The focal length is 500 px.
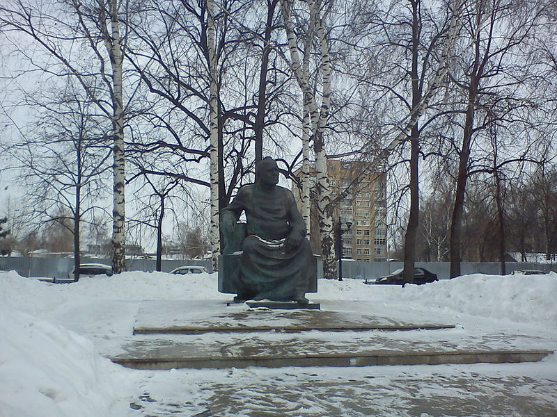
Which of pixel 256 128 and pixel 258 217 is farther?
pixel 256 128

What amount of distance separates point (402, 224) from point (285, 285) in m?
12.7

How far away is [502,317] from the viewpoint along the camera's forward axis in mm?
7250

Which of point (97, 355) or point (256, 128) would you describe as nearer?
point (97, 355)

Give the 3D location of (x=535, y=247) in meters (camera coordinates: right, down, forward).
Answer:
(18.17, 2.78, 35.41)

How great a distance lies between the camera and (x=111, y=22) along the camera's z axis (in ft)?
43.8

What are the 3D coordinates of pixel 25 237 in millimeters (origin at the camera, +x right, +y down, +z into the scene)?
(-12185, 1391, 24141)

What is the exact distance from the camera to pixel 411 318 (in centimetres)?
662

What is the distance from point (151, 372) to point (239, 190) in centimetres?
436

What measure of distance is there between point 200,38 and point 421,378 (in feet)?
53.0

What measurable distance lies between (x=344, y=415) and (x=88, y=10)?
1348cm

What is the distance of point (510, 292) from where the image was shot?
782cm

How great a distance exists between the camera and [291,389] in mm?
3607

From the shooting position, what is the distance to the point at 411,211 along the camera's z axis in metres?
18.0

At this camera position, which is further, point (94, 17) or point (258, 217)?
point (94, 17)

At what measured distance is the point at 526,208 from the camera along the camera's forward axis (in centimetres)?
2177

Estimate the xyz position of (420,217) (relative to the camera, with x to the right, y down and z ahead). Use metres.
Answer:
(13.32, 0.81, 46.91)

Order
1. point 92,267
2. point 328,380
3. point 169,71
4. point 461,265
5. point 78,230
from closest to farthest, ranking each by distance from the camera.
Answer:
point 328,380
point 169,71
point 78,230
point 92,267
point 461,265

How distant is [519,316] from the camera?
706 centimetres

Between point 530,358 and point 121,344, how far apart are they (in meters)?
3.83

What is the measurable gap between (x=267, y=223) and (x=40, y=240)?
2600 centimetres

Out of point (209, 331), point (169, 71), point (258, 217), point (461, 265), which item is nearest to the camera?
point (209, 331)

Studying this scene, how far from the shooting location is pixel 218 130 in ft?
51.3
